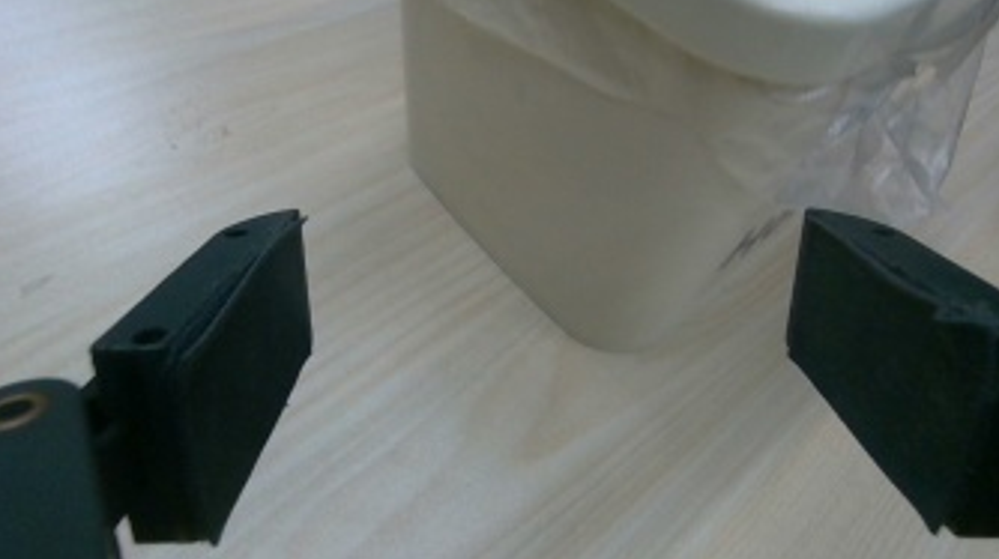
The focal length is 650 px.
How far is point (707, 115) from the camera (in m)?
0.142
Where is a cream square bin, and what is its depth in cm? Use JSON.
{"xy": [650, 94], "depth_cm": 14.8}
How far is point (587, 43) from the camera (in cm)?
15.4
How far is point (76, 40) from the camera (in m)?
0.312
